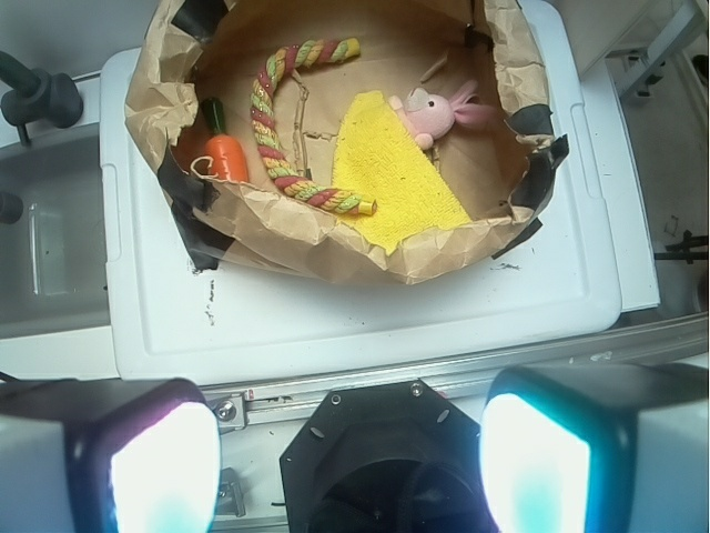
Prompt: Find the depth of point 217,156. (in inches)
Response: 10

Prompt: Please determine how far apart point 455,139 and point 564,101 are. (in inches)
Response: 4

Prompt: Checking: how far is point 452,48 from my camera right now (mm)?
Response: 281

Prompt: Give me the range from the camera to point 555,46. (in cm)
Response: 28

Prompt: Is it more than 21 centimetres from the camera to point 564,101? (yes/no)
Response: Yes

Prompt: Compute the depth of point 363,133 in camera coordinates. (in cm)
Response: 26

